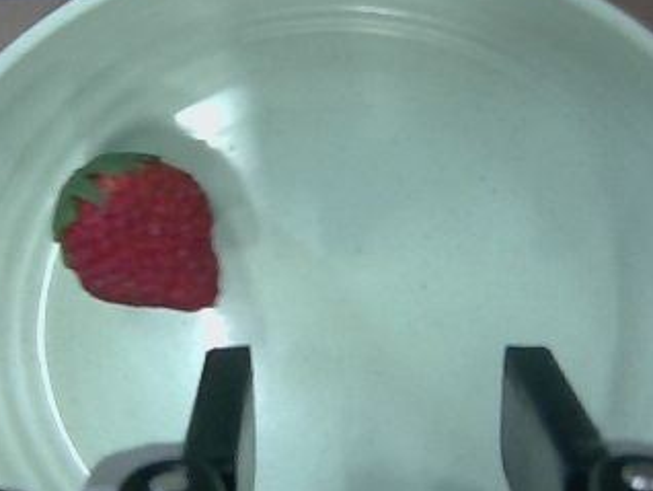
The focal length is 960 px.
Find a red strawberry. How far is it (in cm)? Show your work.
Location: (134, 220)
Edges: (53, 222), (211, 236)
Size in pixels = √((211 − 53)² + (236 − 222)²) = 159 px
Actual size ≈ 3.3 cm
Depth = focal length × actual size / size in pixels = 960 × 3.3 / 159 = 19.9 cm
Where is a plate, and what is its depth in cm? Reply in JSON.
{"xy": [452, 161], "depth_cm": 20.2}
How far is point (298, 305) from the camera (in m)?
0.215
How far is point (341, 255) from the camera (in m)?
0.211
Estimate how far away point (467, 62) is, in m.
0.191
